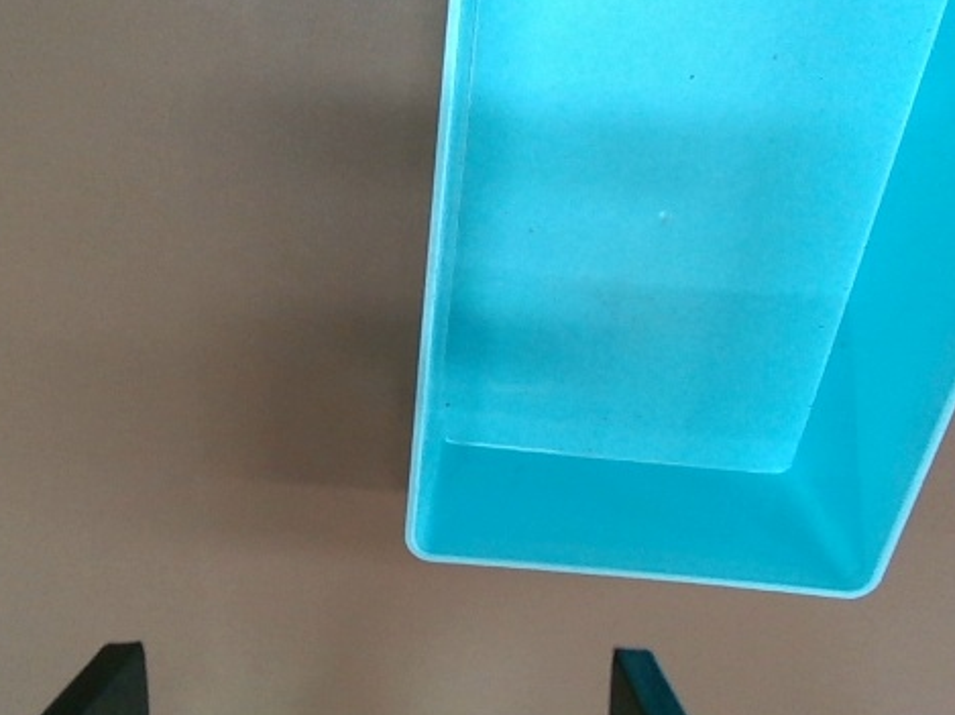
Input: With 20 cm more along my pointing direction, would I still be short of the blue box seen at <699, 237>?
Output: yep
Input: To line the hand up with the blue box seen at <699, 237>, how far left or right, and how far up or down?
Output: right by 15.2 cm, up by 10.6 cm
